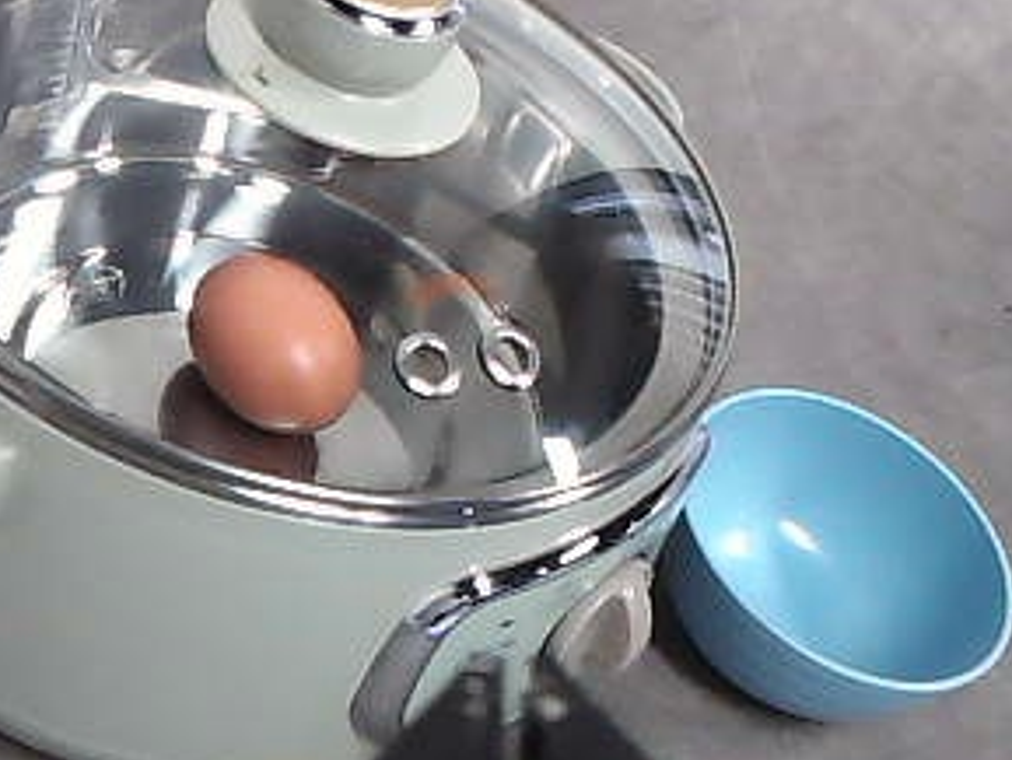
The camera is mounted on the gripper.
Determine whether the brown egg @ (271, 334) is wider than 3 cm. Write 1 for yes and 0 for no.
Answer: 1
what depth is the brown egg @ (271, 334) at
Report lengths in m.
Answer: I'd say 0.438 m.
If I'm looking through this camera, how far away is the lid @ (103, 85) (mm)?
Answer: Roughly 463 mm from the viewpoint.
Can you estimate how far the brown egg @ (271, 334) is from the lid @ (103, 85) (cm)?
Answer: approx 9.4 cm
